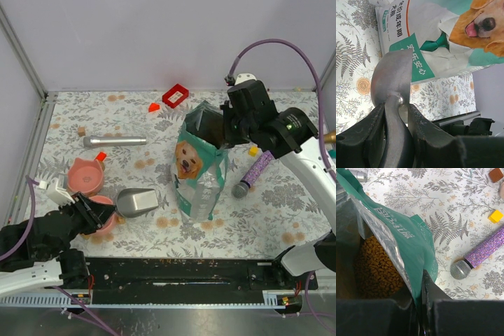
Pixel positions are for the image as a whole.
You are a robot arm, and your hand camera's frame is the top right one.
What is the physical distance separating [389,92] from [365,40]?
29.3 centimetres

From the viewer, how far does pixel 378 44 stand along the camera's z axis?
0.43m

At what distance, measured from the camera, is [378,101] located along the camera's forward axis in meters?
0.15

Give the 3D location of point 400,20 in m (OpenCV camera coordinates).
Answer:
(-0.042, -0.133, 0.353)

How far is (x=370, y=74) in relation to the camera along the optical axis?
0.40m

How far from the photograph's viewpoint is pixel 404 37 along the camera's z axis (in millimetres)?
354

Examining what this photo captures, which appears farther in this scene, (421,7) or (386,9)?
(386,9)

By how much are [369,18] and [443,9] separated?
20.7cm

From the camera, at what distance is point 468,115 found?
78.3cm

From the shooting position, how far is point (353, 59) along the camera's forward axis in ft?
1.20

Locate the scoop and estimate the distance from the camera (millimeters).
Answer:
[392, 74], 153 millimeters

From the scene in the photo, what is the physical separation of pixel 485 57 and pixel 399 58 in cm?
19.0

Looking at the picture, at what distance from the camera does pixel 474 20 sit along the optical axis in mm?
287

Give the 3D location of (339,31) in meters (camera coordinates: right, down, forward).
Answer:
(-0.174, -0.113, 0.345)

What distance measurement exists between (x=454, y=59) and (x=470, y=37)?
1.80 inches

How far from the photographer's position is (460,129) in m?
0.57

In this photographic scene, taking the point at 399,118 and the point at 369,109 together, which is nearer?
the point at 399,118

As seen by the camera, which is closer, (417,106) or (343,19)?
(343,19)
